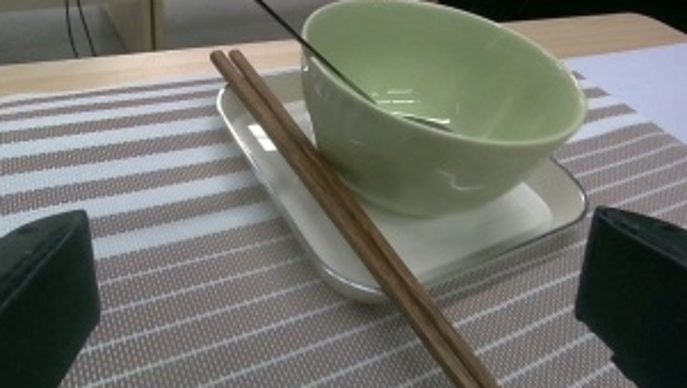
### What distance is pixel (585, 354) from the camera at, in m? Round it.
0.21

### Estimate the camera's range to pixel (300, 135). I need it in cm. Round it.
23

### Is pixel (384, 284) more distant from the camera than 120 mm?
yes

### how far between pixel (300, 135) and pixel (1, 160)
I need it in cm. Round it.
14

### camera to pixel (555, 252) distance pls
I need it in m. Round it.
0.25

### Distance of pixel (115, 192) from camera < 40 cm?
yes

